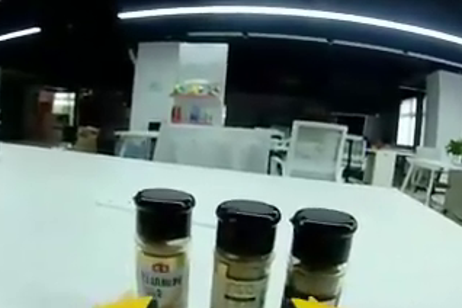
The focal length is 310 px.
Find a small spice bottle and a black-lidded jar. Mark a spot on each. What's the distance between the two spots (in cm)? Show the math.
Small spice bottle: at (247, 223), depth ≈ 17.4 cm
Black-lidded jar: at (321, 244), depth ≈ 16.3 cm
Offset across the image ≈ 4.4 cm
Depth offset = 17.4 − 16.3 = 1.1 cm
Distance = √(offset across the image² + depth offset²) = √(4.4² + 1.1²) = 4.5 cm
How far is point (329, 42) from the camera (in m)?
5.029
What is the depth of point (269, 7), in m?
3.605
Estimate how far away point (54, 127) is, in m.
5.004
